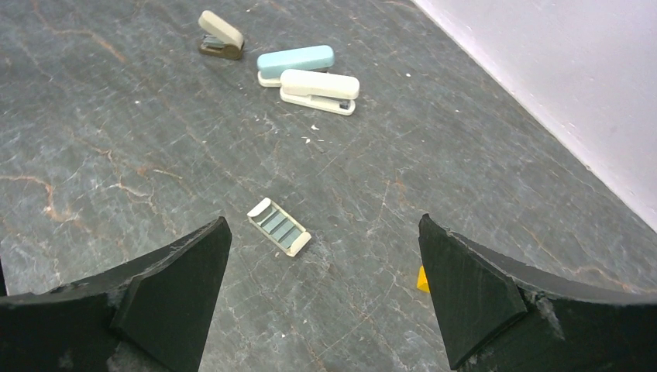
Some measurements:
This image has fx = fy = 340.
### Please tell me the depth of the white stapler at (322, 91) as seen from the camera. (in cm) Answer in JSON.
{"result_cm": 44.0}

